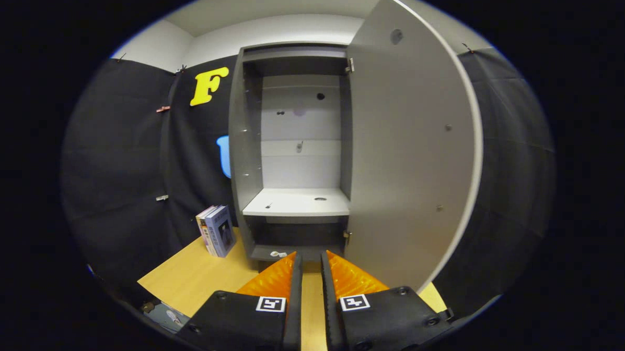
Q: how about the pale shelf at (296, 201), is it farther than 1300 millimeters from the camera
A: No
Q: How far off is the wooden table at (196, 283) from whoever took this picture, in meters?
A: Roughly 0.387 meters
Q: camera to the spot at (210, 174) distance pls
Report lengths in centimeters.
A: Roughly 84.1 centimeters
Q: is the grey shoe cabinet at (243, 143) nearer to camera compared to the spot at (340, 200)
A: Yes
